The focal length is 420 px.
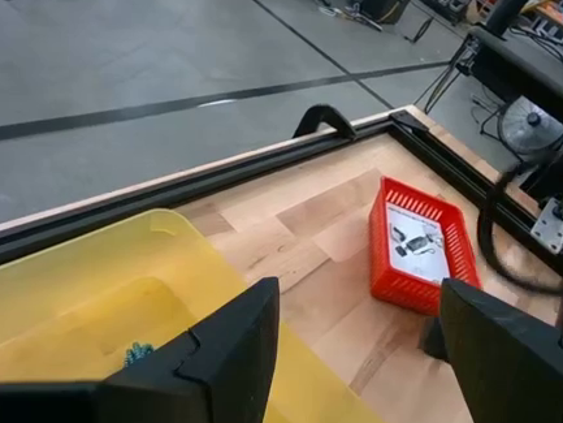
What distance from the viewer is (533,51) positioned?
103.5 centimetres

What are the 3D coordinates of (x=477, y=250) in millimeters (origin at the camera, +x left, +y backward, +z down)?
(-279, -572, 55)

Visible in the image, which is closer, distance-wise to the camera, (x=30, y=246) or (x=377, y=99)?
(x=30, y=246)

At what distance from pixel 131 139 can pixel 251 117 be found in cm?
70.1

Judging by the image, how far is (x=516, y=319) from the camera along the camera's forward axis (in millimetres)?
75

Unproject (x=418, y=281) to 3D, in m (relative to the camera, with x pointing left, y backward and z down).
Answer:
(-0.133, -0.397, 0.068)

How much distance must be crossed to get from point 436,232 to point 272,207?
199 millimetres

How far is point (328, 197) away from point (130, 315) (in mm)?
283

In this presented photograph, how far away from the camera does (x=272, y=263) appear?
419 millimetres

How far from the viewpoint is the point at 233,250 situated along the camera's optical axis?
1.362 feet

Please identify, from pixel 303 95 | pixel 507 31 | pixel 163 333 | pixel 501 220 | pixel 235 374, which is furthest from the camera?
pixel 303 95

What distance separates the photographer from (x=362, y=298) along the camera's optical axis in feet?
1.399

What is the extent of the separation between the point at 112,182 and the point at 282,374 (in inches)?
58.67

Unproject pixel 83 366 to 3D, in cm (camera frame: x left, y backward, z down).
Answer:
(13.5, -29.8, 10.6)

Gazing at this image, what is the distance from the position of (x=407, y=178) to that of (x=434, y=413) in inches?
14.47

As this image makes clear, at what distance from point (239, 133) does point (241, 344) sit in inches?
85.36

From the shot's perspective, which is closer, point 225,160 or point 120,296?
point 120,296

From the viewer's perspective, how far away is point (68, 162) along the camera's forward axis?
1653 mm

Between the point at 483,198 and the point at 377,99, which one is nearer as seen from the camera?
the point at 483,198

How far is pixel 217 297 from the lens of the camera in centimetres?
35.0

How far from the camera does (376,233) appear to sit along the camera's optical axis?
0.468 metres

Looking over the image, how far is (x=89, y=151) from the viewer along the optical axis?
1.729 m

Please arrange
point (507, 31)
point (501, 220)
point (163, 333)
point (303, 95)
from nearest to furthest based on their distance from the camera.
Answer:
point (163, 333) → point (501, 220) → point (507, 31) → point (303, 95)
